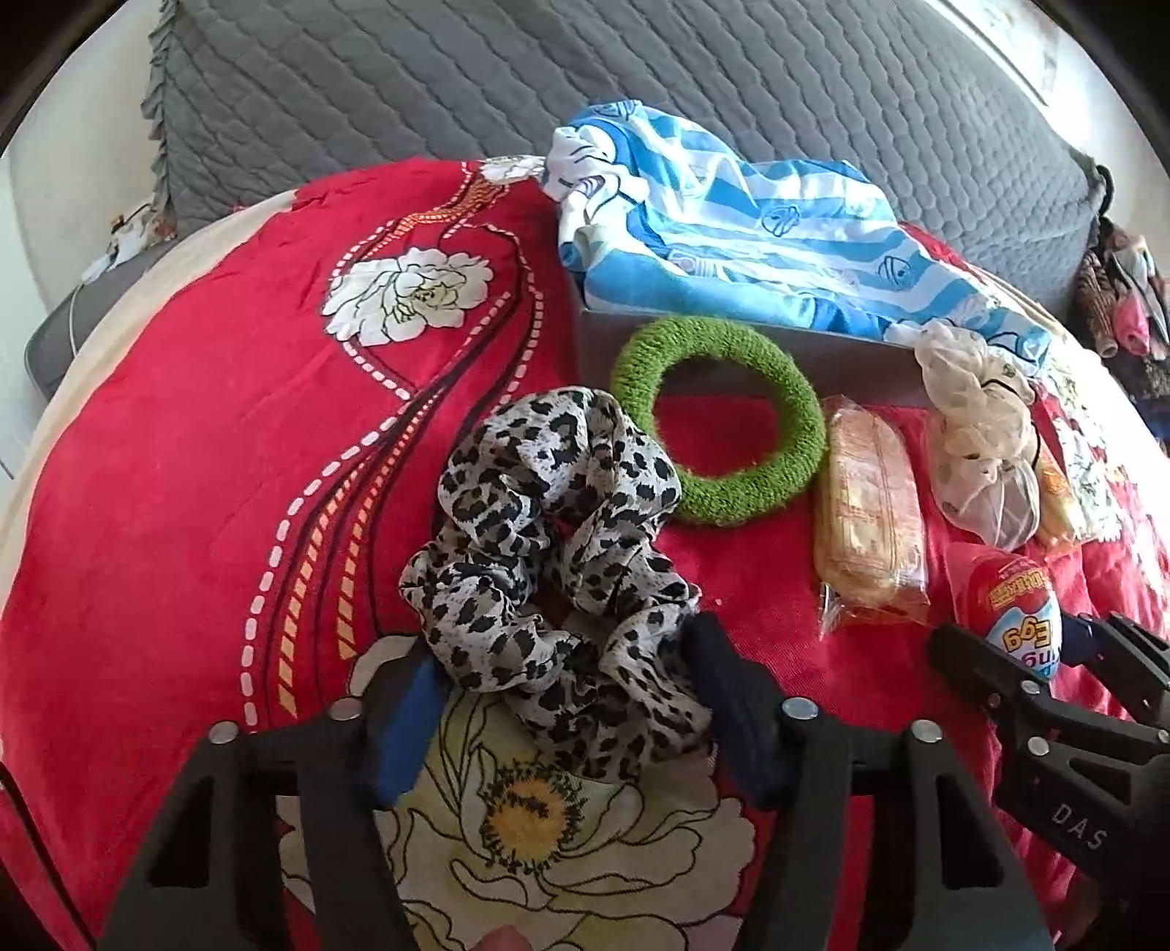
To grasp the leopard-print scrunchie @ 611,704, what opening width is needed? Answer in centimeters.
6.0 centimeters.
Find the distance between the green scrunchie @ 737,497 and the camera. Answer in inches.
5.4 inches.
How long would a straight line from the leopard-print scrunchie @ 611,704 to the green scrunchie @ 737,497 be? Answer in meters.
0.078 meters.
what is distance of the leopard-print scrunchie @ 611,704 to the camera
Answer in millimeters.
90 millimeters.
